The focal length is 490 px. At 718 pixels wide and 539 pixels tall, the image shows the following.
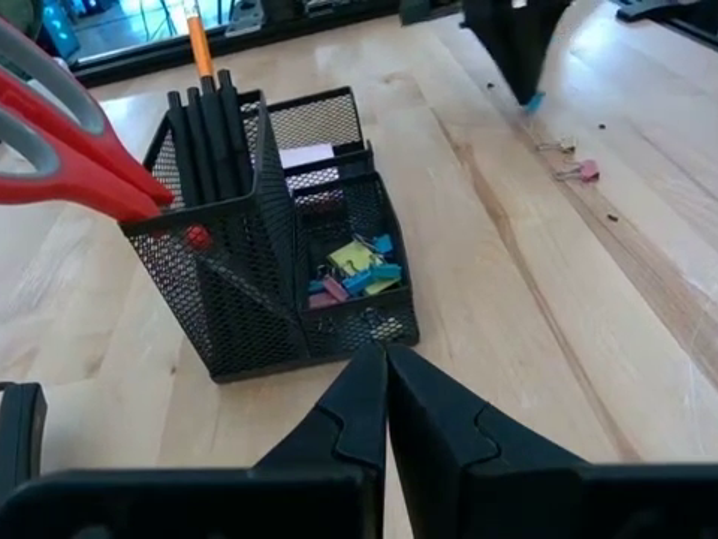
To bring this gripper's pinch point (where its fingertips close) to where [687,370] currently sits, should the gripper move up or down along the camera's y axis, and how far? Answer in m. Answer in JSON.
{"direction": "down", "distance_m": 0.022}

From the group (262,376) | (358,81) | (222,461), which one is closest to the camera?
(222,461)

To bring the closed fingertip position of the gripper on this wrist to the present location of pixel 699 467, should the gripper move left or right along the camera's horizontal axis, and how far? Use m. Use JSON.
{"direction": "right", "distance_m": 0.020}

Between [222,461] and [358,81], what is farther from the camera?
[358,81]

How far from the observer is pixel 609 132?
351 millimetres

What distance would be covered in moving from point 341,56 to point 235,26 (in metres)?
0.21

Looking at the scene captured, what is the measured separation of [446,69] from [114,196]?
1.304 feet

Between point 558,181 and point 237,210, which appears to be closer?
point 237,210

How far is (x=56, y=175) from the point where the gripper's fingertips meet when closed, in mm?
120

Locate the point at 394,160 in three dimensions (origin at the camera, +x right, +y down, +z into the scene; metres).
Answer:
(0.026, -0.083, 0.374)

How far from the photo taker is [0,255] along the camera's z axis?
37.5 centimetres

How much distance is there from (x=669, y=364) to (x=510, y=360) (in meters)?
0.06

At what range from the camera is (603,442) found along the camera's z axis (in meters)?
0.19

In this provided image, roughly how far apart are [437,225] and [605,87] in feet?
0.69

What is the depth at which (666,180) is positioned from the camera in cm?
30.2

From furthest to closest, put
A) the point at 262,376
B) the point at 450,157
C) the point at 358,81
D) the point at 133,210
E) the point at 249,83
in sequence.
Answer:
the point at 249,83 > the point at 358,81 > the point at 450,157 > the point at 262,376 > the point at 133,210

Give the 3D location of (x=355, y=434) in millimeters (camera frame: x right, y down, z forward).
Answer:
(-1, 22, 65)

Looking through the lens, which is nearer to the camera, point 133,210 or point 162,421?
point 133,210

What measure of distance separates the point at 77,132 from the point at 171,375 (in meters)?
0.14

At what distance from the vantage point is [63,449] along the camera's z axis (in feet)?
0.75

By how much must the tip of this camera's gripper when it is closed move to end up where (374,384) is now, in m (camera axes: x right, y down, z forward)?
(-0.002, -0.001, -0.026)

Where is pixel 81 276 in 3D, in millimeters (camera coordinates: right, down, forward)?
(-199, 5, 335)

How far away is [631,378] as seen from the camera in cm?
21.1

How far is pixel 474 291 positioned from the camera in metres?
0.26

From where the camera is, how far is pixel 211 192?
22.8 centimetres

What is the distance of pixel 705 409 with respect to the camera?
0.20 meters

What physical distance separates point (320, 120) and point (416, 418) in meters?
0.33
